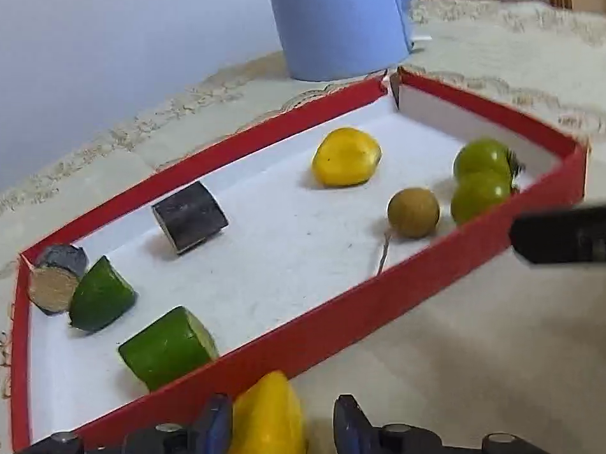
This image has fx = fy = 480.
Estimate the width of the yellow fruit at x=348, y=154: is it below 2 centimetres?
[A] Yes [B] No

[B] No

which direction in depth does the blue kettle at x=341, y=4 travel to get to the yellow fruit at x=348, y=154: farther from the camera or closer to it?
[A] closer [B] farther

[A] closer

Does moving the green fruit at x=479, y=191 to where the blue kettle at x=341, y=4 is mean moving it farther from the camera or closer to the camera?
[A] farther [B] closer

[A] farther

Determine if the red-walled tray at x=69, y=378 sits right or left of the blue kettle at x=341, y=4 in the picture.
[A] right [B] left

[B] left

left or right: which way should the green fruit at x=479, y=191 move to be centred horizontally in the shot?
[A] left [B] right

[A] left

